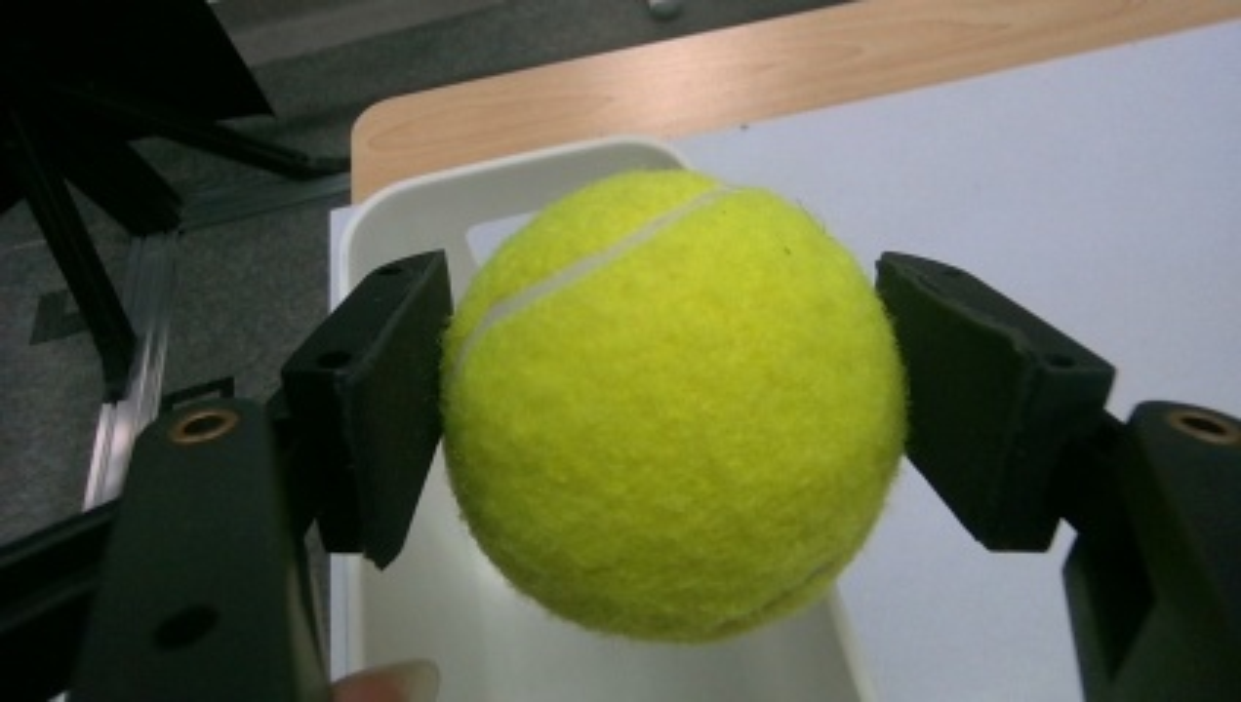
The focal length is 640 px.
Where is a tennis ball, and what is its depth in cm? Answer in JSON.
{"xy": [674, 378], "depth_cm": 7.6}
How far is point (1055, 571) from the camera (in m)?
0.206
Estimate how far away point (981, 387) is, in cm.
8.3
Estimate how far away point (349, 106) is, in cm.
136.6
